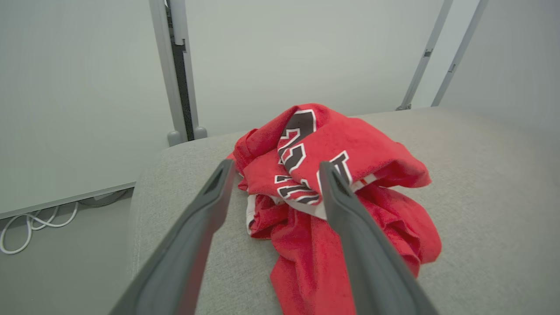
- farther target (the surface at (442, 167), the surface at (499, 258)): The surface at (442, 167)
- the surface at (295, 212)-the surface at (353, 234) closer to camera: The surface at (353, 234)
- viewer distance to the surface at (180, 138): 68.6 cm
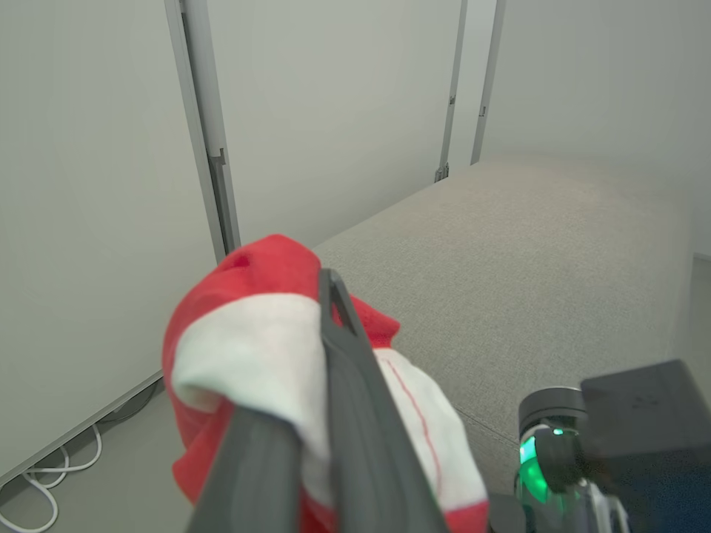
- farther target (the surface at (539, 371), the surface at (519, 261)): The surface at (519, 261)
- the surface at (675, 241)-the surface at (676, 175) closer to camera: The surface at (675, 241)
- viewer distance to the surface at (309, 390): 6.7 cm
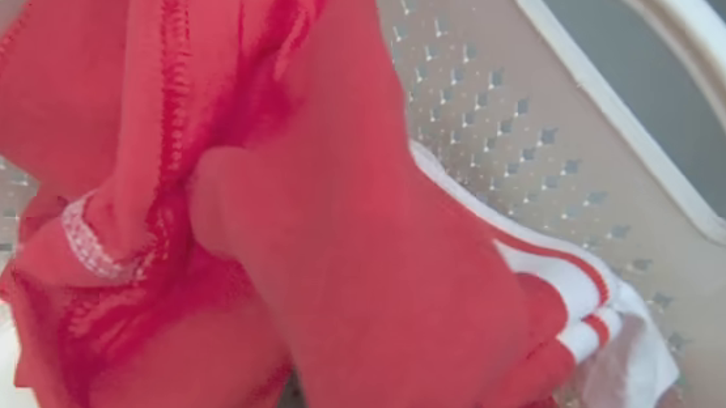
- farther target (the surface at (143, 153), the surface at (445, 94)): The surface at (445, 94)
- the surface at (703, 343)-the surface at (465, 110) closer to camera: The surface at (703, 343)
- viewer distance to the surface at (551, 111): 20.1 cm
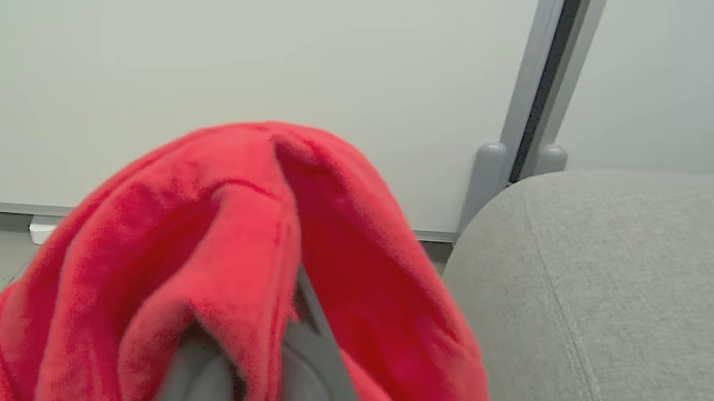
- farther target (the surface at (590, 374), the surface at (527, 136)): The surface at (527, 136)
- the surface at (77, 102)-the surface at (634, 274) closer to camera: The surface at (634, 274)
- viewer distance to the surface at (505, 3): 65.1 cm
